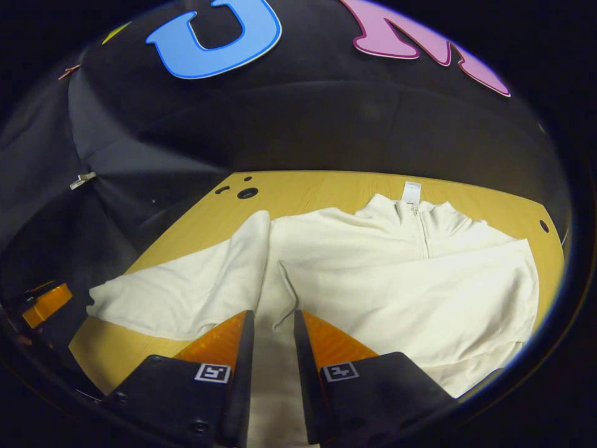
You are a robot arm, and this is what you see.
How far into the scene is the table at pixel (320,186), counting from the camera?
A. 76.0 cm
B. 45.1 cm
B

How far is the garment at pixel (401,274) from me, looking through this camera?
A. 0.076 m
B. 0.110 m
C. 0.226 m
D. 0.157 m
C

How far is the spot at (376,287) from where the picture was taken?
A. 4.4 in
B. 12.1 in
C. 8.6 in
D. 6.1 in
C

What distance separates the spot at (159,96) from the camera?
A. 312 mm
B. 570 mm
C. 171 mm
A

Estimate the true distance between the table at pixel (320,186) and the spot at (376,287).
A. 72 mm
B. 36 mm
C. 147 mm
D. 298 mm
D

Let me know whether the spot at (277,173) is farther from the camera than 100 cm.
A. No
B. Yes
A

